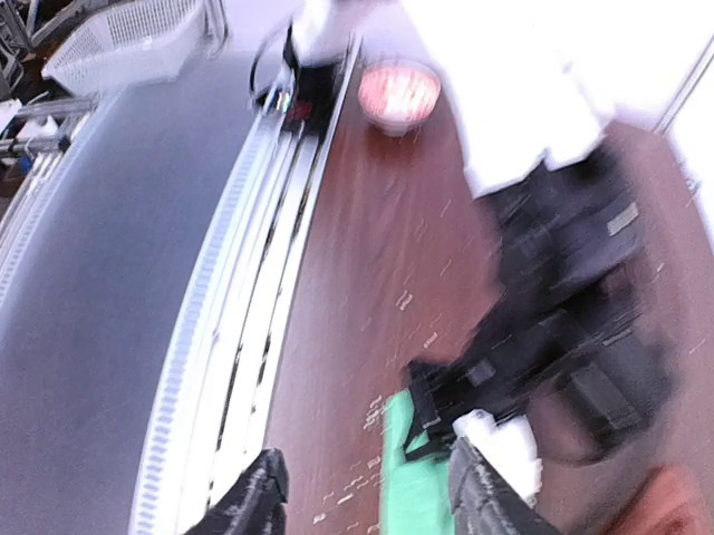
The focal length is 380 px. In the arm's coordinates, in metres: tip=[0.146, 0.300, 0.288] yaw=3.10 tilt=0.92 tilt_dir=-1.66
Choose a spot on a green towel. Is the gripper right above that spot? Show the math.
Green towel: at (415, 507)
Where the gripper would land: (352, 459)
Offset right in the picture: about 0.052 m
Offset up in the picture: about -0.044 m
Picture right, in the arm's axes = (cos(yaw), sin(yaw)) = (cos(3.10), sin(3.10)) = (-0.999, 0.042)
Picture up, in the arm's axes = (-sin(yaw), cos(yaw)) = (-0.042, -0.999)
Move = offset right * picture right + offset up * picture up = 0.052 * (-0.999, 0.042) + (-0.044) * (-0.042, -0.999) = (-0.050, 0.046) m
New position = tip + move = (0.146, 0.300) + (-0.050, 0.046) = (0.096, 0.346) m
Distance to move = sqrt((-0.050)^2 + 0.046^2) = 0.068 m
Lined up (within 0.02 m)? 0.068 >= 0.02, so no
